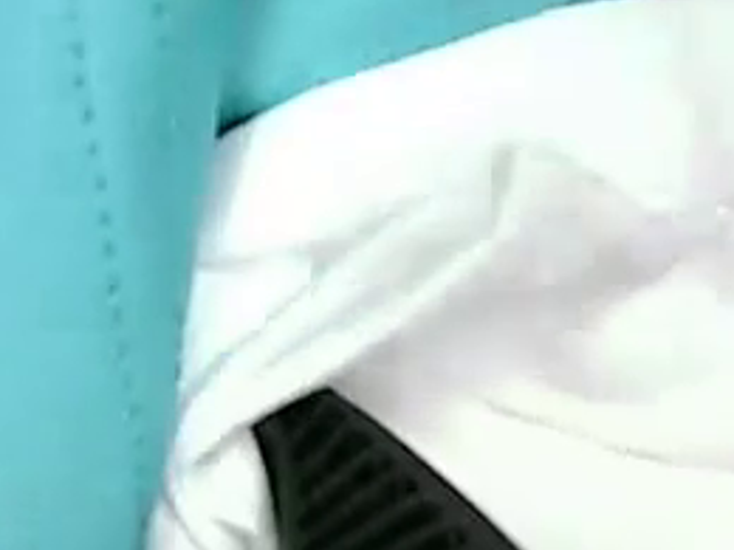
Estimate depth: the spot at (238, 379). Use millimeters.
Its depth is about 122 mm.
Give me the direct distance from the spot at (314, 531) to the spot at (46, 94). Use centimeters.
The distance is about 4.2 cm.
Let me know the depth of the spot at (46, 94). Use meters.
Maybe 0.104 m.
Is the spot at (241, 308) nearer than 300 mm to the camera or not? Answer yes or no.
Yes
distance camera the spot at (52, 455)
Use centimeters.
Approximately 10.5 cm.
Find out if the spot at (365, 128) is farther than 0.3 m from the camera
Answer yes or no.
No
